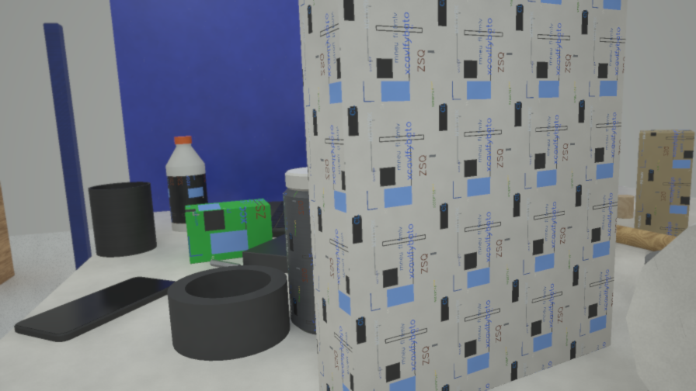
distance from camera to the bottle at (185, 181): 85.8 centimetres
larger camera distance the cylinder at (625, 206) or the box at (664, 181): The cylinder
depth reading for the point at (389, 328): 29.0 centimetres
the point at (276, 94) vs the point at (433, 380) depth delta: 79.7 centimetres
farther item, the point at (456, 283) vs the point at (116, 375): The point at (116, 375)
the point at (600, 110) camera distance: 34.9 centimetres
